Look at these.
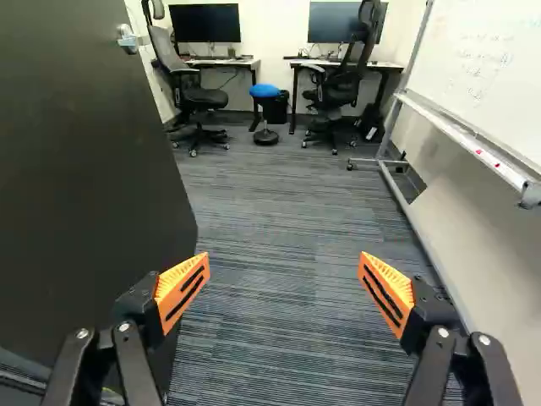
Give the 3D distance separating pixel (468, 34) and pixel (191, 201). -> 193 centimeters
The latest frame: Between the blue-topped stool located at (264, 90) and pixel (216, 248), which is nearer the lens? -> pixel (216, 248)
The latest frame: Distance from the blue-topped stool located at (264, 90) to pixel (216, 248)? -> 169 centimeters
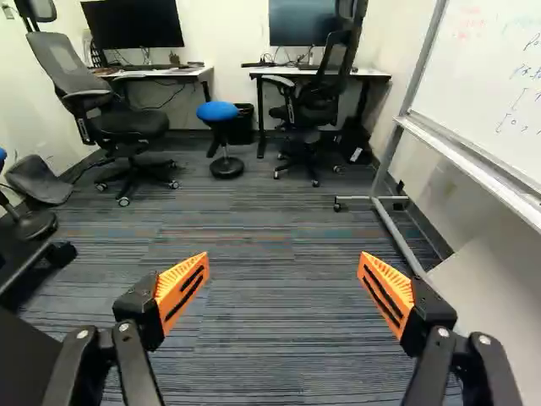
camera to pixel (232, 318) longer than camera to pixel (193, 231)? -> no
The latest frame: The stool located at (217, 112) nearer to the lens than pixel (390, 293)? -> no
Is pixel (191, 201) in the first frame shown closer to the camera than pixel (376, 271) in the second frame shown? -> no
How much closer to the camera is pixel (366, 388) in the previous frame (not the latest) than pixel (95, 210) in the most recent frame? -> 74 centimeters
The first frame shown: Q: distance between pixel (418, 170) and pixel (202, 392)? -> 211 centimeters
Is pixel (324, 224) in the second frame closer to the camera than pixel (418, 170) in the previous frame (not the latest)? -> yes
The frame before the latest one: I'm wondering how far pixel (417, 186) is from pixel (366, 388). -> 159 centimeters
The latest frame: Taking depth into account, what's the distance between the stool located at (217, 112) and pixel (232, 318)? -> 139 centimeters
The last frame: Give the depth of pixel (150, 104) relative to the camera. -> 238 centimeters
